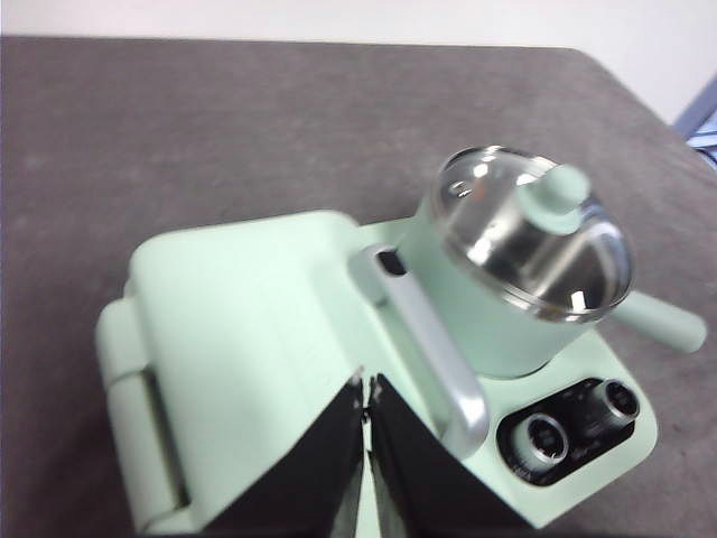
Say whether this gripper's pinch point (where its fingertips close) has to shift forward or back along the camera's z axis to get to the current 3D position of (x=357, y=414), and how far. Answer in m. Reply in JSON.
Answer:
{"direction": "back", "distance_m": 0.023}

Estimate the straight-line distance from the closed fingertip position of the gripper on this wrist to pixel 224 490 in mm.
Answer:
168

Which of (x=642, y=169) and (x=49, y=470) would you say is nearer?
(x=49, y=470)

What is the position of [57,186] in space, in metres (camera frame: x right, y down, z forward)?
(-0.265, -0.071, 0.439)

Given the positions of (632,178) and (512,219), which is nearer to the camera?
(512,219)

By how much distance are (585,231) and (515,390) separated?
0.126 metres

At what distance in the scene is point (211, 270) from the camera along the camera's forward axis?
0.328 metres

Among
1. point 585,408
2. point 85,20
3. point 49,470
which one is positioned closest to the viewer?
point 49,470

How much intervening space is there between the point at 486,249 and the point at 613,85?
80.6 centimetres

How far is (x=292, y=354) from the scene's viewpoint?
308mm

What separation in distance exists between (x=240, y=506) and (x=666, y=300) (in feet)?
2.102

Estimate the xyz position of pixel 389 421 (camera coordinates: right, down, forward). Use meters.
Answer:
(0.004, 0.029, 0.095)

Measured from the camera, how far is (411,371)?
0.316 metres

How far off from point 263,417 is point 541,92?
761mm

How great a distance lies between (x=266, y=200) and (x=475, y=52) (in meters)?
0.552

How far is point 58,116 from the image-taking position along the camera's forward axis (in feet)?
1.604

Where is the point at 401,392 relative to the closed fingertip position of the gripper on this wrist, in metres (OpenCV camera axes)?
(0.020, 0.046, 0.188)

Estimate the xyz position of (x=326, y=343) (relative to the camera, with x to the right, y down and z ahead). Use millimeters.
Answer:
(-25, 47, 320)

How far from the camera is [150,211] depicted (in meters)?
0.452

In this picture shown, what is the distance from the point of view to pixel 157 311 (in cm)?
30.2

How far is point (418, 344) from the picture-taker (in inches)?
11.76

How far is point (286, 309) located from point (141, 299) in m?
0.086

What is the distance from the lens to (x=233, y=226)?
356mm

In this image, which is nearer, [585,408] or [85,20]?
[585,408]

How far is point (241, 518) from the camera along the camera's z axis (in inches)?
2.74

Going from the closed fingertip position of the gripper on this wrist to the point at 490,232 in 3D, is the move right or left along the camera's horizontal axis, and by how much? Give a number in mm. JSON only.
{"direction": "right", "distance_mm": 80}

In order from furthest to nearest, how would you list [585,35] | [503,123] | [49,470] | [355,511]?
1. [585,35]
2. [503,123]
3. [49,470]
4. [355,511]
